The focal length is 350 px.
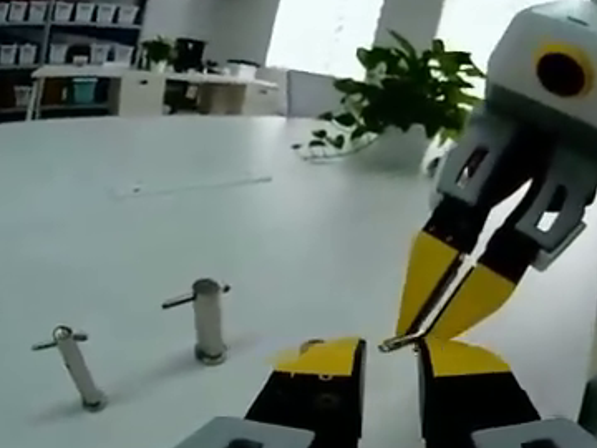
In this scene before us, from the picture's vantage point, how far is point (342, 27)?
326.9 cm

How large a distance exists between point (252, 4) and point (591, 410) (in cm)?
549.8

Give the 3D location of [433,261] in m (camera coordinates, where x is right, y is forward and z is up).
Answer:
(0.057, 0.143, -0.017)

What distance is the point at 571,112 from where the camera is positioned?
4.47 inches

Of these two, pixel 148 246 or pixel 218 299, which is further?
pixel 148 246

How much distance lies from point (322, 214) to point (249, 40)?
4825mm

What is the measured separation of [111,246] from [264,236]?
0.192 m

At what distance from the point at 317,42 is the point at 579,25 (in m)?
3.970

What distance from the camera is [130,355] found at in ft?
0.776

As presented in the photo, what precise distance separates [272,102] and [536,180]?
357.5 cm

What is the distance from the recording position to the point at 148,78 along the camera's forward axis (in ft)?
8.324

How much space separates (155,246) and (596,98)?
41.1cm

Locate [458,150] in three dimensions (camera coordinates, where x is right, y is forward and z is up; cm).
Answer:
(7.8, 15.8, 3.6)

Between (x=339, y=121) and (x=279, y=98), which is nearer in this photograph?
(x=339, y=121)

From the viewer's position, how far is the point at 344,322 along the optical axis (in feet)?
1.031

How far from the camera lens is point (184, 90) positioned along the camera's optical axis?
3.839 meters

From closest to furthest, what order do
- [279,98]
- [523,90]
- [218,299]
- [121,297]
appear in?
1. [523,90]
2. [218,299]
3. [121,297]
4. [279,98]

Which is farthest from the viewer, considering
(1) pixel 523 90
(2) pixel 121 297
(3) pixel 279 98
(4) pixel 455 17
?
(3) pixel 279 98

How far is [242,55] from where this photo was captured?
468.8cm

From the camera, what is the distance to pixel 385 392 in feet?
0.787

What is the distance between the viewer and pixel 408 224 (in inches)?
21.76

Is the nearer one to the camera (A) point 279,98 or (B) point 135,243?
(B) point 135,243

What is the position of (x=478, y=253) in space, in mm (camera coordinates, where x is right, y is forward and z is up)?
(268, 481, -49)
